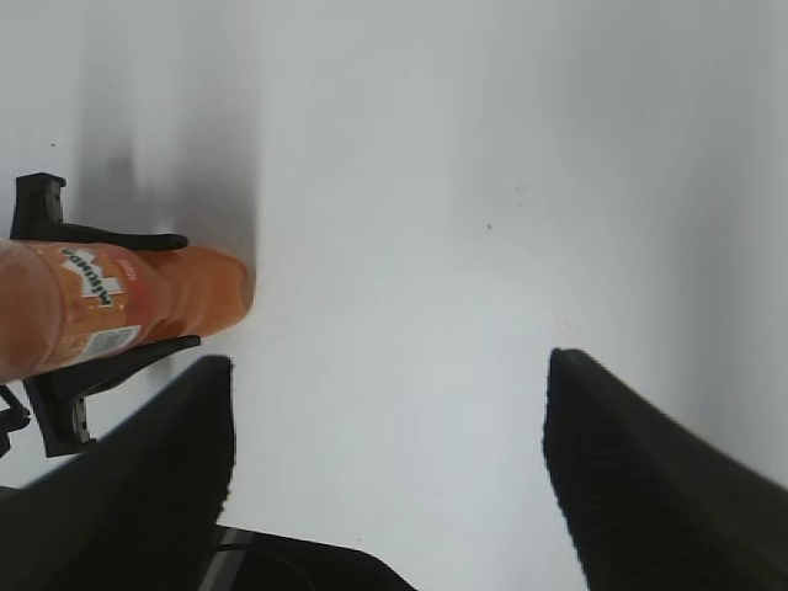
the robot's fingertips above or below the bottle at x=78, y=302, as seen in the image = below
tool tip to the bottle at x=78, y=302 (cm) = 19.1
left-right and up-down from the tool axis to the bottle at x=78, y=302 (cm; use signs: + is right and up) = (-13.0, -4.5)
